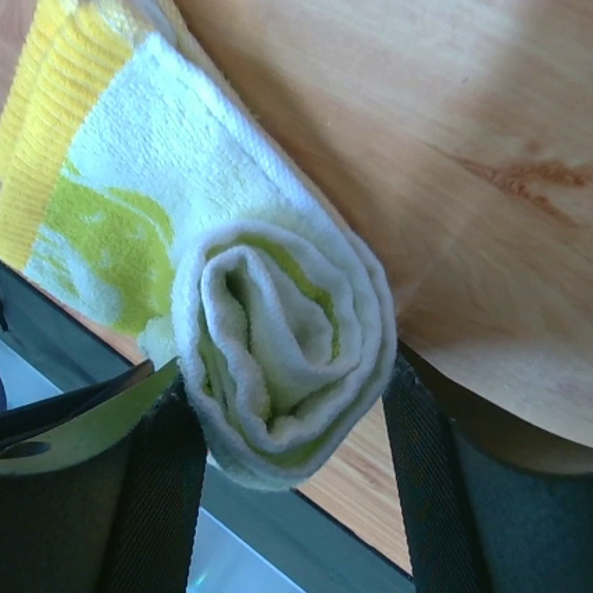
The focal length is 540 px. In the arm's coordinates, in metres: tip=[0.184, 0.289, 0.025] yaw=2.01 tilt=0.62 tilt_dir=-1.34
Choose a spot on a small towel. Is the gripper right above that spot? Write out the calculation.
Small towel: pixel (150, 207)
Going straight down, the gripper lands at: (325, 319)
Gap right in the picture ≈ -0.043 m
Gap up in the picture ≈ 0.032 m
Picture right, in the arm's axes = (cos(yaw), sin(yaw)) = (cos(2.01), sin(2.01)) = (-0.425, 0.905)
Picture up, in the arm's axes = (-sin(yaw), cos(yaw)) = (-0.905, -0.425)
Move = gap right * picture right + gap up * picture up = -0.043 * (-0.425, 0.905) + 0.032 * (-0.905, -0.425) = (-0.011, -0.053) m
Target = tip + move = (0.184, 0.289) + (-0.011, -0.053) = (0.173, 0.236) m
Distance to move = sqrt((-0.011)^2 + (-0.053)^2) = 0.054 m
Lined up (within 0.02 m)? 0.054 >= 0.02, so no
